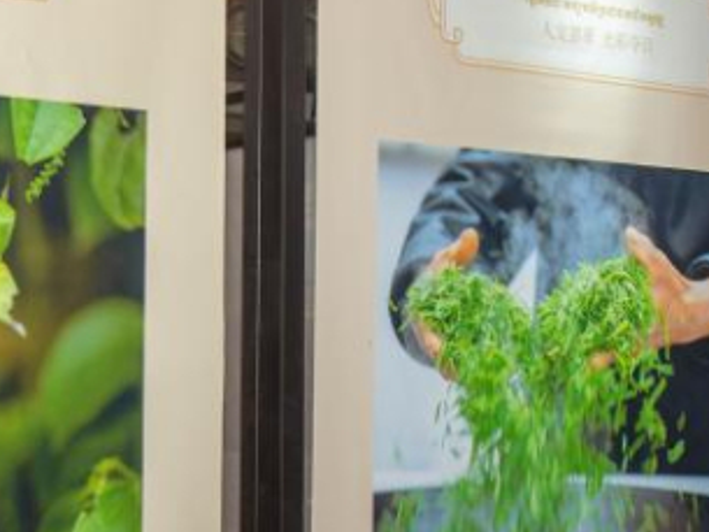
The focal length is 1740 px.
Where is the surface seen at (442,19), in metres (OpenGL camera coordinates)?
(0.13, 0.36, -2.56)

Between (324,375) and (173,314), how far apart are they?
257 millimetres

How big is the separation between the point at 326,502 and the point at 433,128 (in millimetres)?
569

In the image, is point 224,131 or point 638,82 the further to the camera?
point 638,82

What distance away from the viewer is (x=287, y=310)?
7.71ft

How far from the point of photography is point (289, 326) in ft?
7.73

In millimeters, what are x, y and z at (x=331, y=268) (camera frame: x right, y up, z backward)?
(-33, -3, -2430)

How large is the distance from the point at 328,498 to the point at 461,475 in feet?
0.79

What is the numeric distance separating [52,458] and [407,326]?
59cm

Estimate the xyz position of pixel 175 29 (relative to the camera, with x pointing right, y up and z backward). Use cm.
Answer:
(-24, 31, -229)

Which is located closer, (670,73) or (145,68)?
(145,68)

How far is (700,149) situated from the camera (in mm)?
2928

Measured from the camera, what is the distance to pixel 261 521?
2.36m

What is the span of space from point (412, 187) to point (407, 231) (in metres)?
0.07

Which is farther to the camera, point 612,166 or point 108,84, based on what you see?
point 612,166

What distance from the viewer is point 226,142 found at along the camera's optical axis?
7.91 ft

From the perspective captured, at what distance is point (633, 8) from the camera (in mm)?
2827

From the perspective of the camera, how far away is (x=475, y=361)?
259 cm

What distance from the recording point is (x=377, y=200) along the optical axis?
2.48 metres

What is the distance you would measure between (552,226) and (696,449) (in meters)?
0.49

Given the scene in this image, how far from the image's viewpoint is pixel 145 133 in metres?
2.25
